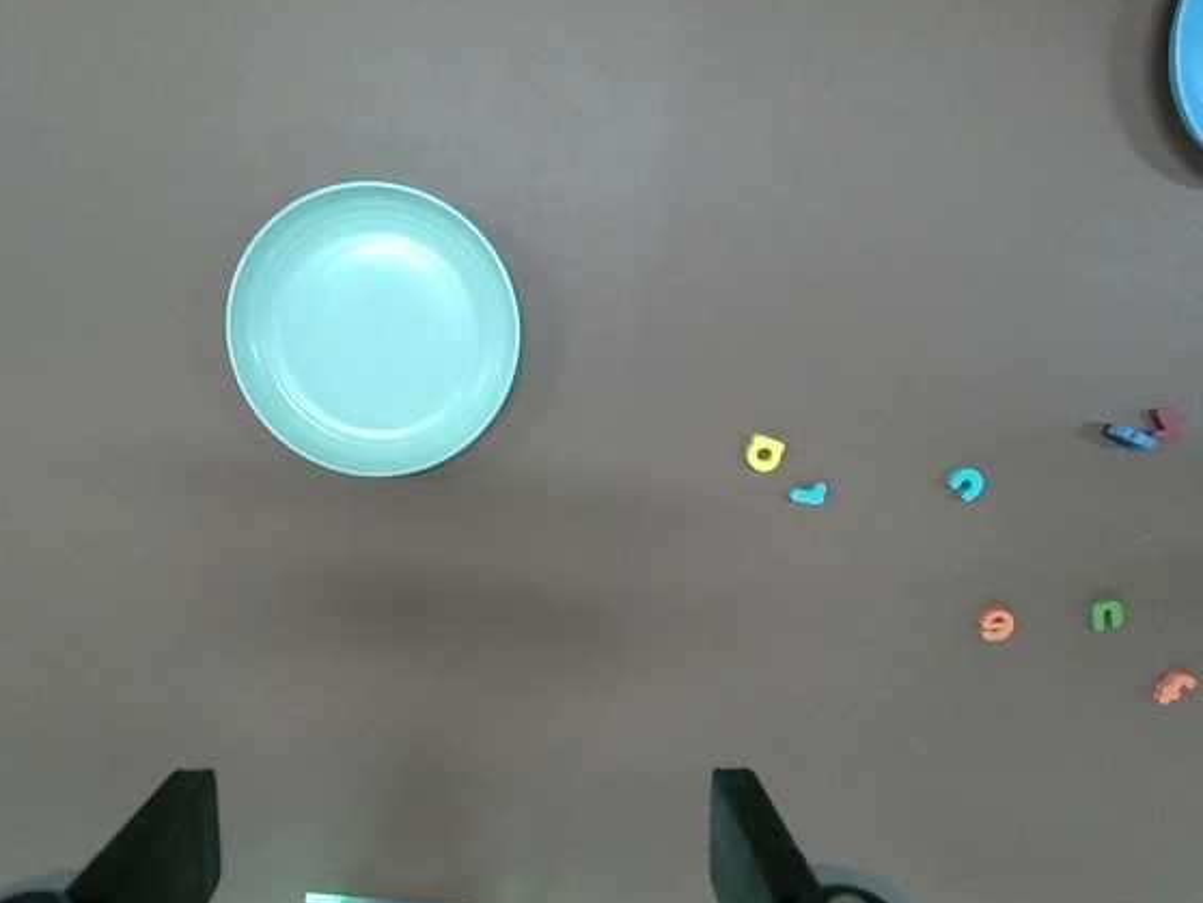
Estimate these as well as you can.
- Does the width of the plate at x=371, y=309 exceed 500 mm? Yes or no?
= no
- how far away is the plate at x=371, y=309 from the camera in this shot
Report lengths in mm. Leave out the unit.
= 578
